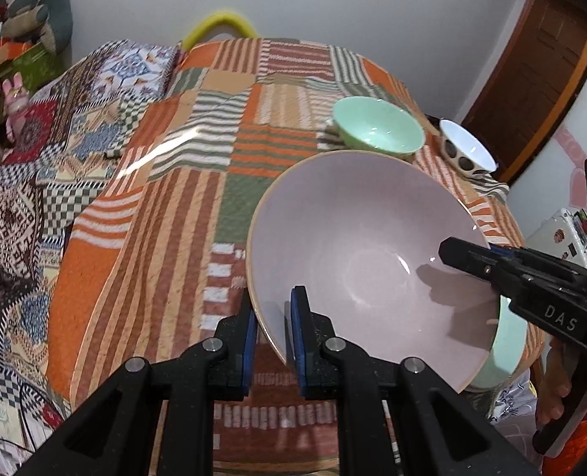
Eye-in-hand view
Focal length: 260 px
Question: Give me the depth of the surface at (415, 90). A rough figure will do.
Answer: 1.64 meters

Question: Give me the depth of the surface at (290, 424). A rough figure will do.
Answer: 0.15 meters

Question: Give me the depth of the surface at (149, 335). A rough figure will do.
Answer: 0.17 meters

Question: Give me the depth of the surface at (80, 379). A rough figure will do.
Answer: 0.14 meters

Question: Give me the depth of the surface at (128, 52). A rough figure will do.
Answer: 0.44 meters

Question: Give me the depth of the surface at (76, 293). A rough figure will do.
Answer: 0.19 meters

